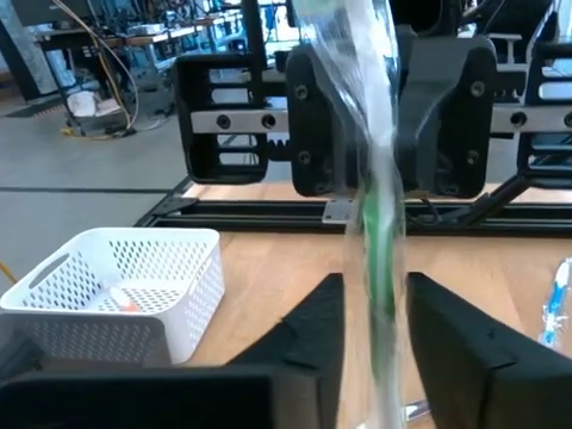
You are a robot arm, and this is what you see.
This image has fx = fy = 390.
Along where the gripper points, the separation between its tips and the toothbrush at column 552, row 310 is 277 mm.
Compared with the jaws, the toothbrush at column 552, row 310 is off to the right.
